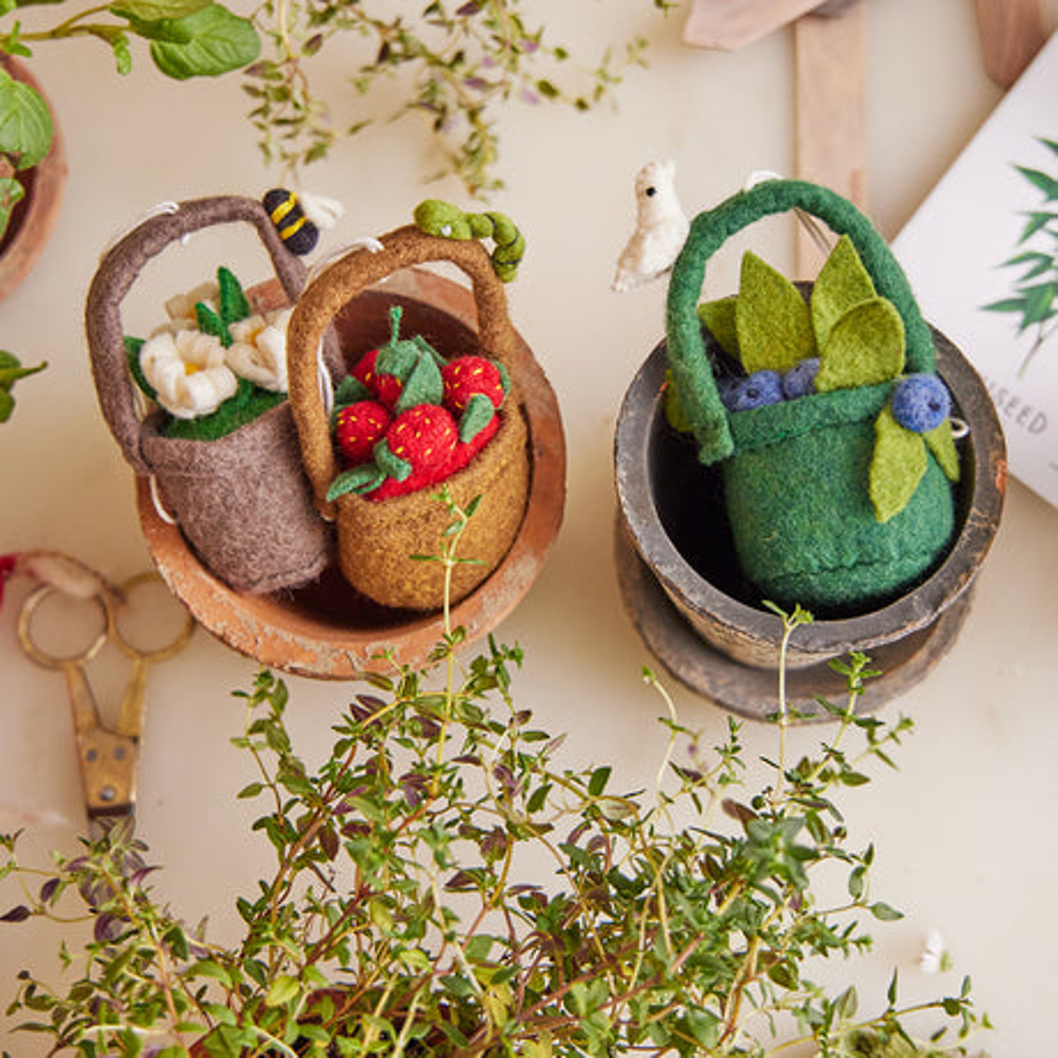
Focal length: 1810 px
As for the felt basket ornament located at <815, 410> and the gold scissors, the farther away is the gold scissors.
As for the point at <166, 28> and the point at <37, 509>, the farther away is the point at <37, 509>.
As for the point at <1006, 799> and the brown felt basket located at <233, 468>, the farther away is the point at <1006, 799>.
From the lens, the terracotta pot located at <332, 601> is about 529 millimetres away.
